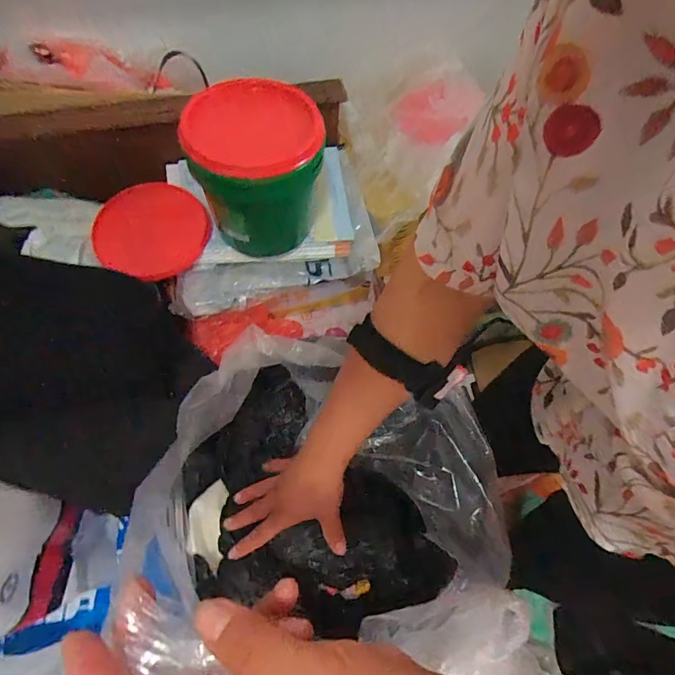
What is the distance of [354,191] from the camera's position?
781 millimetres

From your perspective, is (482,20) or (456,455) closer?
(456,455)

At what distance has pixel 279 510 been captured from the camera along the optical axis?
43.7 centimetres

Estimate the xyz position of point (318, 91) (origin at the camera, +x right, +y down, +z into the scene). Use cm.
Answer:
(-3.4, -43.2, 72.7)

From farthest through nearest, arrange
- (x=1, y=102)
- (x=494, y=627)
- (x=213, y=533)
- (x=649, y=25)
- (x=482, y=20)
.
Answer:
(x=482, y=20) > (x=1, y=102) > (x=213, y=533) > (x=494, y=627) > (x=649, y=25)

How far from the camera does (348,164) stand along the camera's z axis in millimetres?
786

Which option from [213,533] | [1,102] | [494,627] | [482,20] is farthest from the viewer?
[482,20]

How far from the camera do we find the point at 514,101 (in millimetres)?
222

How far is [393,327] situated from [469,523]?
0.818 ft

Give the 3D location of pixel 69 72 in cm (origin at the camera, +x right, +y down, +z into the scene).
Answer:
(-42.1, -41.6, 64.9)

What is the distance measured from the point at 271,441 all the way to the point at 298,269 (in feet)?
0.952

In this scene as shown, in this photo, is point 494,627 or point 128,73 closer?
point 494,627

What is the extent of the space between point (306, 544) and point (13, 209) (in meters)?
0.673

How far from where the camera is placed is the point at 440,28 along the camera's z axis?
0.857 metres

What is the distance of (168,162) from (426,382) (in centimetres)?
68.2

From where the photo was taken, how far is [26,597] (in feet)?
1.511

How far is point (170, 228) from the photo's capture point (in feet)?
2.407

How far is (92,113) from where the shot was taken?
2.165 ft

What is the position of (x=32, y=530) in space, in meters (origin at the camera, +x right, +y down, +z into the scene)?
(-0.343, 0.217, 0.466)

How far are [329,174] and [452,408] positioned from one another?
517mm

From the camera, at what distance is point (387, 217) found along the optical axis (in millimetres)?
791

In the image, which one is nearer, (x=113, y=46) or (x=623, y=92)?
(x=623, y=92)

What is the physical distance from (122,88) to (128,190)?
160 millimetres
